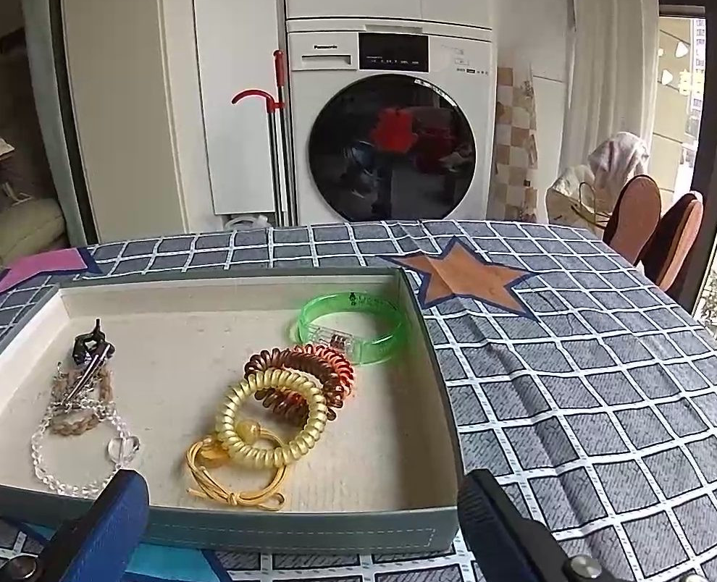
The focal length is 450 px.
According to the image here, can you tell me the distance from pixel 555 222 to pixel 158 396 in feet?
3.481

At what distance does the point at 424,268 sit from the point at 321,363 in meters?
0.206

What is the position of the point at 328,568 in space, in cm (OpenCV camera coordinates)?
(-1.0, 11.6, 16.1)

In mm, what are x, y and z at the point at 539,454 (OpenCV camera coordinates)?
(102, 86, 220)

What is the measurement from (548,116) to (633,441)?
4.729 ft

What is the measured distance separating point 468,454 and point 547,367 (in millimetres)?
108

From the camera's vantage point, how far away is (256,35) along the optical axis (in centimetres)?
111.9

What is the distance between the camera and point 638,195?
2.579 ft

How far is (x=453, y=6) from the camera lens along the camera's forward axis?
107.9cm

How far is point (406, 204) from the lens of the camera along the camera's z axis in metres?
1.355

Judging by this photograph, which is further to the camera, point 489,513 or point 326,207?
point 326,207

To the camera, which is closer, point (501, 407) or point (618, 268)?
point (501, 407)

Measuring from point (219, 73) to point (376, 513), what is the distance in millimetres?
1317

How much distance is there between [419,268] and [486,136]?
1.030 meters

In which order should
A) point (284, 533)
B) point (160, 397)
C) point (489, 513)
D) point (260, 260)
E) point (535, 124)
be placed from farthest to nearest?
point (535, 124) > point (260, 260) > point (160, 397) > point (284, 533) > point (489, 513)

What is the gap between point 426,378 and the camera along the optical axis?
245mm

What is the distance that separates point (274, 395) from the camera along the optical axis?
23.1cm

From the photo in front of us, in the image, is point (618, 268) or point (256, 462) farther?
point (618, 268)

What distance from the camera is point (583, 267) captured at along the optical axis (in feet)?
1.474

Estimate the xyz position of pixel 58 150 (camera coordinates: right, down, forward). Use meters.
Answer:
(-0.756, -0.400, 0.932)

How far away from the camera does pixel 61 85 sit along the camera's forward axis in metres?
0.855

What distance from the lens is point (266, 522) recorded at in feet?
0.488

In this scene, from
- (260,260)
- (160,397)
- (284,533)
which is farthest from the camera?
(260,260)
